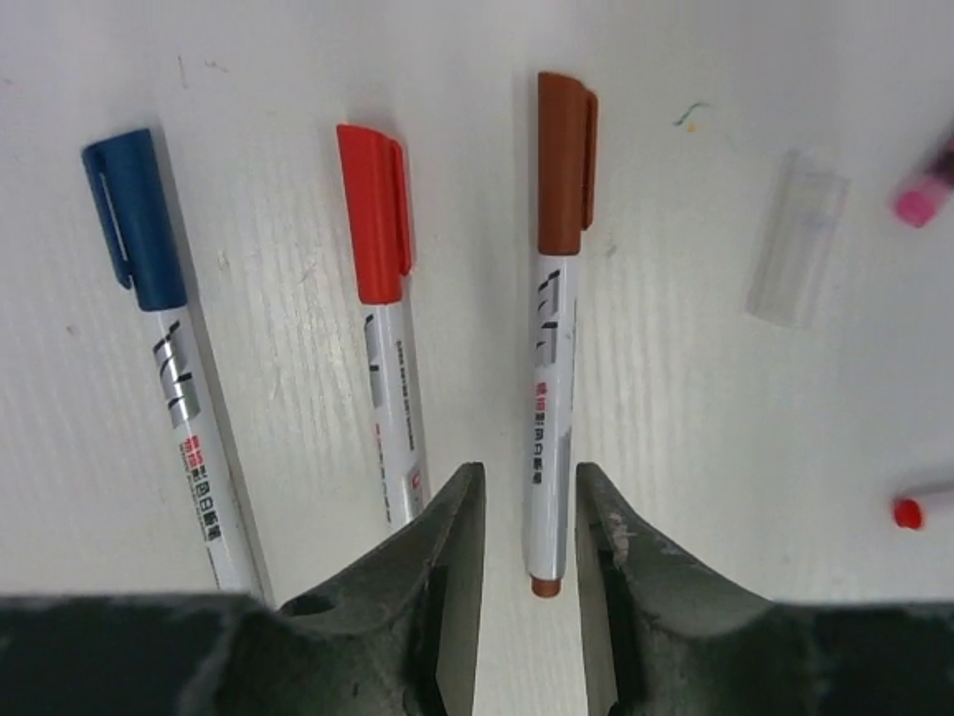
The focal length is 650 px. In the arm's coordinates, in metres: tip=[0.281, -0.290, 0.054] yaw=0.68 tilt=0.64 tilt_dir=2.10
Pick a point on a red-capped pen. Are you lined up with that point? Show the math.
Red-capped pen: at (372, 157)
Where the gripper would land if lowered vertically: (515, 434)
Offset right in the picture ≈ -0.033 m
Offset up in the picture ≈ 0.073 m
Picture right, in the arm's axes = (cos(yaw), sin(yaw)) = (cos(0.68), sin(0.68)) = (0.778, 0.629)
Picture up, in the arm's axes = (-sin(yaw), cos(yaw)) = (-0.629, 0.778)
Move = offset right · picture right + offset up · picture up = -0.033 · (0.778, 0.629) + 0.073 · (-0.629, 0.778) = (-0.072, 0.036) m
New position = tip + move = (0.281, -0.290) + (-0.072, 0.036) = (0.209, -0.254) m
Length of the move = √((-0.072)² + 0.036²) = 0.080 m
Lined up (within 0.02 m)? 0.080 ≥ 0.02, so no
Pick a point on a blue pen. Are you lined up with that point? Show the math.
Blue pen: at (119, 164)
Where the gripper would land if lowered vertically: (515, 434)
Offset right in the picture ≈ -0.089 m
Offset up in the picture ≈ 0.072 m
Picture right, in the arm's axes = (cos(yaw), sin(yaw)) = (cos(0.68), sin(0.68)) = (0.778, 0.629)
Picture up, in the arm's axes = (-sin(yaw), cos(yaw)) = (-0.629, 0.778)
Move = offset right · picture right + offset up · picture up = -0.089 · (0.778, 0.629) + 0.072 · (-0.629, 0.778) = (-0.115, 0.000) m
New position = tip + move = (0.281, -0.290) + (-0.115, 0.000) = (0.166, -0.290) m
Length of the move = √((-0.115)² + 0.000²) = 0.115 m
Lined up (within 0.02 m)? 0.115 ≥ 0.02, so no
